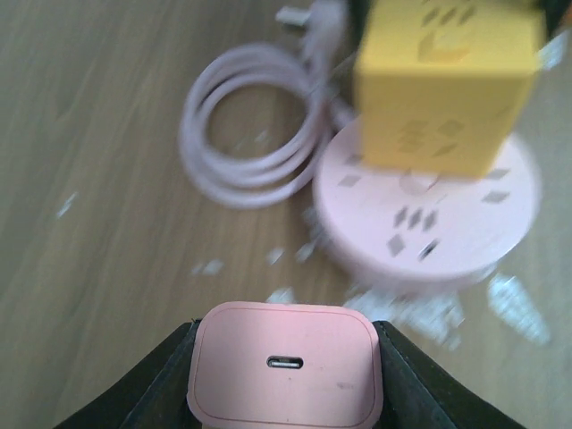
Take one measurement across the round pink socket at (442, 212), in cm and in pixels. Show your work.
Physical span ≈ 9.5 cm
Edges: (315, 201), (533, 220)
Apparent span = sqrt((533 - 315)^2 + (220 - 201)^2) = 219 px
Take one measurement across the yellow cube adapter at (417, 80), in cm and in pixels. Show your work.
Physical span ≈ 6.0 cm
Edges: (354, 74), (529, 92)
Apparent span = sqrt((529 - 354)^2 + (92 - 74)^2) = 176 px
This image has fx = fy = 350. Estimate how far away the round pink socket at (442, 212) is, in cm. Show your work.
Depth = focal length * physical span / apparent span = 350 * 9.5 / 219 = 15.2 cm
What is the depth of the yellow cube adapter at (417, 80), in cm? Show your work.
Depth = focal length * physical span / apparent span = 350 * 6.0 / 176 = 11.9 cm
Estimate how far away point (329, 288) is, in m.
0.20
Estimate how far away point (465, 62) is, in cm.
11.9
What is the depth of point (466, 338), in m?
0.18
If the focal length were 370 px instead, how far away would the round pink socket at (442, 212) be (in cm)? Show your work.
Depth = focal length * physical span / apparent span = 370 * 9.5 / 219 = 16.1 cm
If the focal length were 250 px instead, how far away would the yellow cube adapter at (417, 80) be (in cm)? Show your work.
Depth = focal length * physical span / apparent span = 250 * 6.0 / 176 = 8.5 cm
